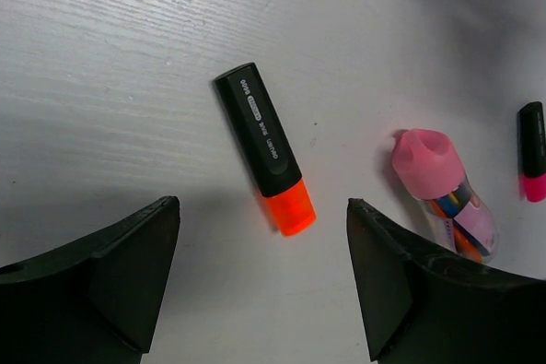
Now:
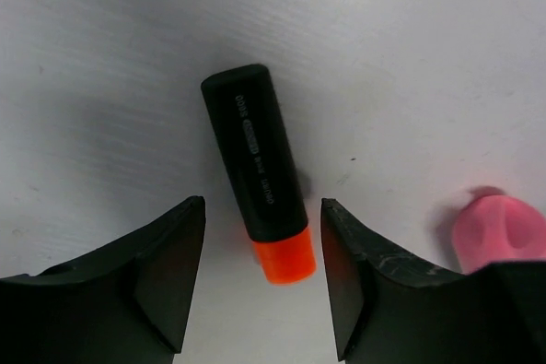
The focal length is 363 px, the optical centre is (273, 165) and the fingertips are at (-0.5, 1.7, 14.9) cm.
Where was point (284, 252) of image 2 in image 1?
[290, 202]
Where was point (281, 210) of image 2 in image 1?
[283, 164]
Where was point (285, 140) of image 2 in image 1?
[275, 112]
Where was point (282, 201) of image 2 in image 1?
[283, 156]
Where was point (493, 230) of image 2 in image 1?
[417, 147]
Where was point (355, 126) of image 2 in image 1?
[311, 99]
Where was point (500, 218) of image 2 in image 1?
[419, 142]
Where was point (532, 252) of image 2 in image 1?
[449, 156]
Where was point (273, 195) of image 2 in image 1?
[276, 152]
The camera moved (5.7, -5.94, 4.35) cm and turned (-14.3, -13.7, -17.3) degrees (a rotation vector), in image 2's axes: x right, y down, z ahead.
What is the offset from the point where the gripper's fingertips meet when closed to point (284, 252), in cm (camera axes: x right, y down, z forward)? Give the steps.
In image 1: (290, 202)
Lens distortion: small
Corrected for the turn = (290, 202) rotated by (14.3, 13.7, 17.3) degrees = (381, 129)
Disparity in y = 129 − 252 = -123 px
Pixels from centre = 129 − 165 = -36 px
Depth = (focal length × move down − pixels from centre × move ahead) ÷ disparity = (363 × (-5.94) − (-36) × 4.35) ÷ (-123) = (-2156.22 − (-156.6)) ÷ (-123) = -1999.62 ÷ (-123) = 16.3 cm
Right of the camera = (x − centre x) × depth ÷ focal length = (284 − 273) × 16.3 ÷ 363 = 0.5 cm
Down from the camera = (y − centre y) × depth ÷ focal length = (252 − 165) × 16.3 ÷ 363 = 3.9 cm
Offset = (right, down, depth) − fingertips = (0.5, 3.9, 16.3) − (-0.5, 1.7, 14.9) = (1.0, 2.2, 1.4) cm
If I closed now, would that point be between the fingertips? no
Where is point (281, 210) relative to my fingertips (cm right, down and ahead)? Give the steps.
In image 1: (283, 164)
Lens distortion: small
Corrected for the turn = (283, 164) rotated by (14.3, 13.7, 17.3) degrees = (387, 88)
Disparity in y = 88 − 210 = -122 px
Pixels from centre = 88 − 165 = -77 px
Depth = (focal length × move down − pixels from centre × move ahead) ÷ disparity = (363 × (-5.94) − (-77) × 4.35) ÷ (-122) = (-2156.22 − (-334.95)) ÷ (-122) = -1821.27 ÷ (-122) = 14.9 cm
Right of the camera = (x − centre x) × depth ÷ focal length = (281 − 273) × 14.9 ÷ 363 = 0.3 cm
Down from the camera = (y − centre y) × depth ÷ focal length = (210 − 165) × 14.9 ÷ 363 = 1.8 cm
Offset = (right, down, depth) − fingertips = (0.3, 1.8, 14.9) − (-0.5, 1.7, 14.9) = (0.8, 0.1, 0.0) cm
If I closed now, would that point be between the fingertips? yes
